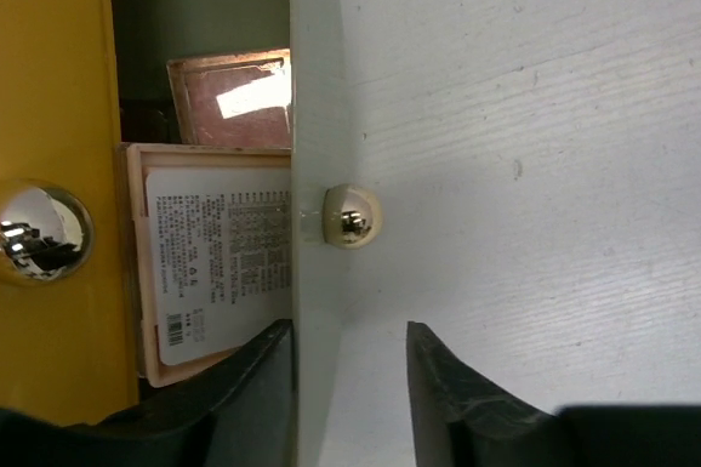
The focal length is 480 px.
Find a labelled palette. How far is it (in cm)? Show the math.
Pixel: (214, 268)
Edge pixels: (207, 147), (219, 352)
Apparent span = √((219 - 207)² + (352 - 147)²) = 205 px
True span ≈ 6.1 cm
Depth = focal length · true span / apparent span = 480 · 6.1 / 205 = 14.3 cm
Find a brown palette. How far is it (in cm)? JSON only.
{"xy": [232, 98], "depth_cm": 18.8}
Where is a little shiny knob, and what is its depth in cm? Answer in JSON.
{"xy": [351, 216], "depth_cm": 16.8}
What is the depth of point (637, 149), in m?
0.196
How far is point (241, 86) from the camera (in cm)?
18.8
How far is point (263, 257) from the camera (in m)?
0.161
